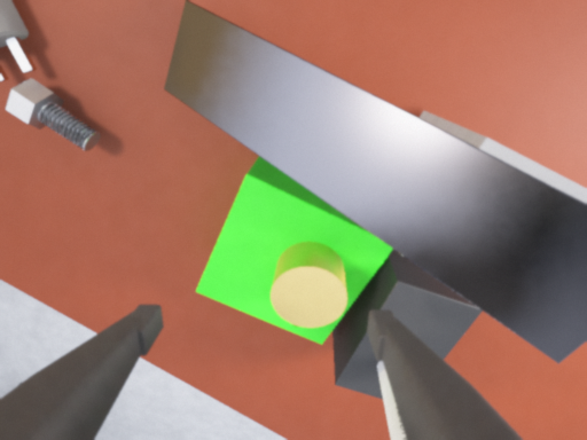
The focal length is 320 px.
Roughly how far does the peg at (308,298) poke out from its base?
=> approximately 2.8 centimetres
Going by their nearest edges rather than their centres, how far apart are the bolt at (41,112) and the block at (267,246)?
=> approximately 10.3 centimetres
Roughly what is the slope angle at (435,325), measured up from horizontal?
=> approximately 0 deg
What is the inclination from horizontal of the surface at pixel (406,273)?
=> approximately 90 deg
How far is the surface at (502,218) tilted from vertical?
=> approximately 60 deg
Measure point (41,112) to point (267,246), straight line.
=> approximately 16.6 centimetres
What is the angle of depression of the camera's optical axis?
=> approximately 64 deg
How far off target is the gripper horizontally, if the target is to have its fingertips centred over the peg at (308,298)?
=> approximately 2.7 centimetres
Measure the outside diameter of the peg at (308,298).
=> approximately 4.4 centimetres
